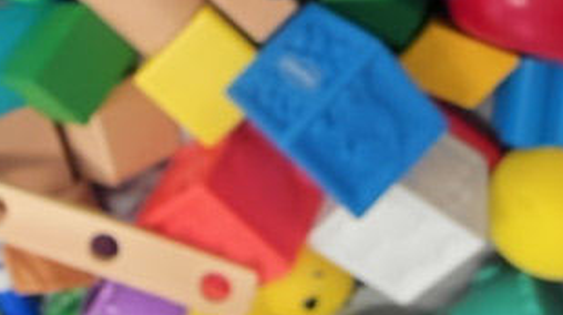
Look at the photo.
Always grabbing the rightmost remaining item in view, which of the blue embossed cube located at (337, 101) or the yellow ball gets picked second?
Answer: The blue embossed cube
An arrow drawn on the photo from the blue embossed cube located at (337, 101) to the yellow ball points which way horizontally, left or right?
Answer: Right
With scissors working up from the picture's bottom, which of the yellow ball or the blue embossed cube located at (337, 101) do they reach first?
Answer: The yellow ball
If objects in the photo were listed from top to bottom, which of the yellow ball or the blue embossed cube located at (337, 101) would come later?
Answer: The yellow ball
